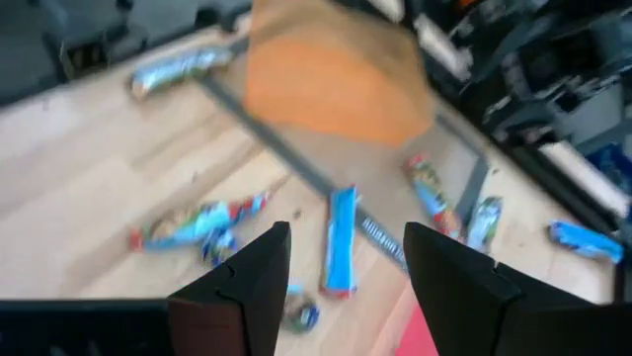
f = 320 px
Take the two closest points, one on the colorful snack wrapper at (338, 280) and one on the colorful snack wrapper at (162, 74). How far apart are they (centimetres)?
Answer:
21.1
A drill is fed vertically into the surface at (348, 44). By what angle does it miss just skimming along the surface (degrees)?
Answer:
7
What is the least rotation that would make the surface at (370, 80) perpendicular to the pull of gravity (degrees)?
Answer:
3
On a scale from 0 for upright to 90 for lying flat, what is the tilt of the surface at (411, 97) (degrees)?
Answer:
3
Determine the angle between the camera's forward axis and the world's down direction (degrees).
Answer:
35
